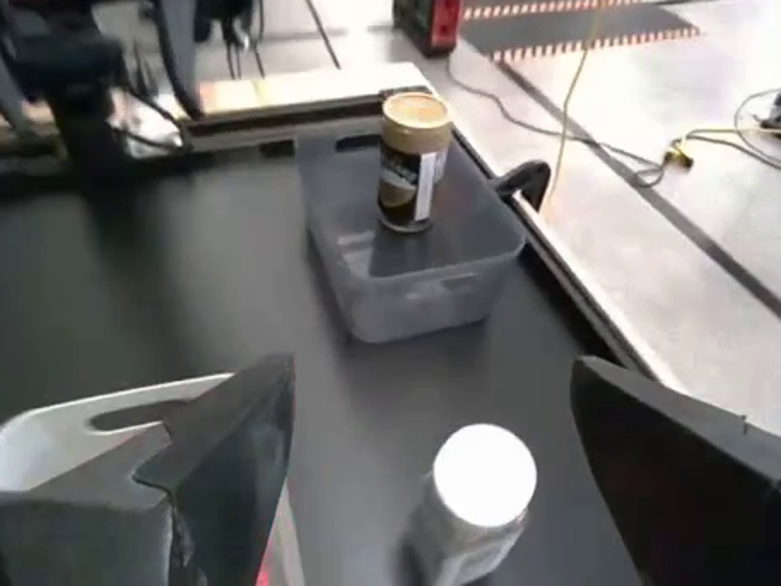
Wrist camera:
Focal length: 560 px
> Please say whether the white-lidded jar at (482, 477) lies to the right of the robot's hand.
Yes
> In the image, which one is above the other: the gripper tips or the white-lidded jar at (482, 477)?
The gripper tips
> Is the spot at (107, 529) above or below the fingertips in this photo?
Below
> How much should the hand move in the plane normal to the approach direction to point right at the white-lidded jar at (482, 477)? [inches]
1 inch to the right / 5 inches down
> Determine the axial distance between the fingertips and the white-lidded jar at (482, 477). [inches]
4 inches
